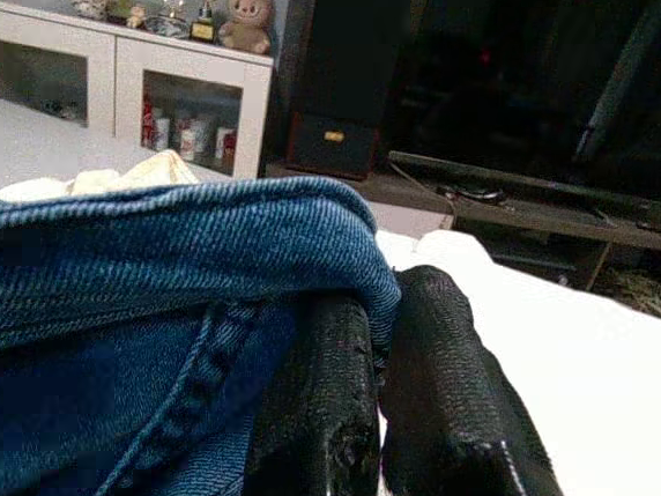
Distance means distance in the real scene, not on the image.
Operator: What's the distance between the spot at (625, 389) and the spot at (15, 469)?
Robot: 46.9 cm
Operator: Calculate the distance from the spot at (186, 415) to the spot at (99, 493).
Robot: 2.3 cm
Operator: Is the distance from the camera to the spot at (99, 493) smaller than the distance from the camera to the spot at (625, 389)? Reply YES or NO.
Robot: YES
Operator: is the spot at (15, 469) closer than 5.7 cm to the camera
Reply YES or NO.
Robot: NO
